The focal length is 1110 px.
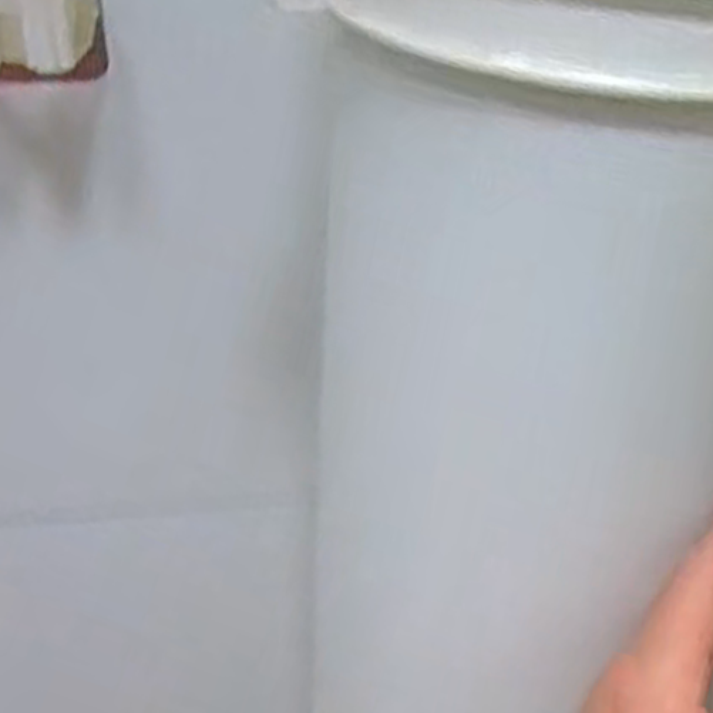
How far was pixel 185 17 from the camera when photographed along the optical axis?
46.1 cm

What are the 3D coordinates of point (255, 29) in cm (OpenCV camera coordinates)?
(-4.3, -13.9, 47.6)

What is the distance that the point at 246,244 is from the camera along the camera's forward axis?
0.527 meters

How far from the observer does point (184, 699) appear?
70.0cm

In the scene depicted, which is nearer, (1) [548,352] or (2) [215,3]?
(1) [548,352]

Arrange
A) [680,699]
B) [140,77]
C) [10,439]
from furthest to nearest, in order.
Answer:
[10,439], [140,77], [680,699]

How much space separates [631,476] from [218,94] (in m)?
0.237

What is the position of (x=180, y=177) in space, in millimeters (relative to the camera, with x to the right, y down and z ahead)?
(-77, -78, 492)

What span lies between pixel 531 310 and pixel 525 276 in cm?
1.3

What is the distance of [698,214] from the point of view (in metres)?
0.363

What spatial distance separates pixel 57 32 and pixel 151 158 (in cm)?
9.5

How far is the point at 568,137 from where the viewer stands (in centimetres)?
36.8

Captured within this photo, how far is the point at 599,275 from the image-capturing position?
0.379 meters

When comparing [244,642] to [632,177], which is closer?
[632,177]

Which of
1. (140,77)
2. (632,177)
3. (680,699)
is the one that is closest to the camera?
(680,699)

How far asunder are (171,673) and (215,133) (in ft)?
1.169

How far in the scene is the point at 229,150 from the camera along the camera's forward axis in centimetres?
49.5

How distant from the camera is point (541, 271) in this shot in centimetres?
38.6

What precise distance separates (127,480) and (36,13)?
299 mm

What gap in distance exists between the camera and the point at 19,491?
60.3cm

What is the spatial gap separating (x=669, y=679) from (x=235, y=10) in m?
0.315

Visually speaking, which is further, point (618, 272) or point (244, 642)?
point (244, 642)

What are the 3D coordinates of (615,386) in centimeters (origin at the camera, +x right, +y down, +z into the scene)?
(9.2, 1.1, 39.0)
